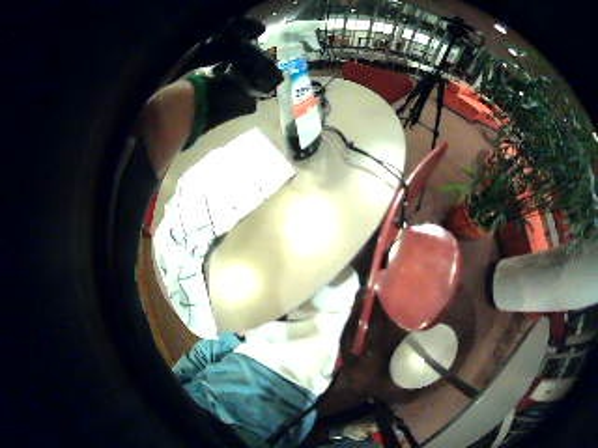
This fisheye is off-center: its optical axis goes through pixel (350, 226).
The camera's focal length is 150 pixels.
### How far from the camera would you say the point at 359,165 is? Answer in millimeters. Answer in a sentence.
The camera is separated from the point at 359,165 by 242 mm.

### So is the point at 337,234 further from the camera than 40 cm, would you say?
No

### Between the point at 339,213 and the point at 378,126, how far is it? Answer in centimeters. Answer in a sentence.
The actual distance between the point at 378,126 and the point at 339,213 is close to 23 cm.

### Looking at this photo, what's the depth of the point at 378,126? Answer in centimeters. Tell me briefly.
The depth of the point at 378,126 is 28 cm.

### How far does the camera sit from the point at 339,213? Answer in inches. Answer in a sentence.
The point at 339,213 appears at a camera distance of 8 in.

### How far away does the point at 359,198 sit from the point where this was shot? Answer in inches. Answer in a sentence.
From where the picture was taken, the point at 359,198 is about 9 in away.

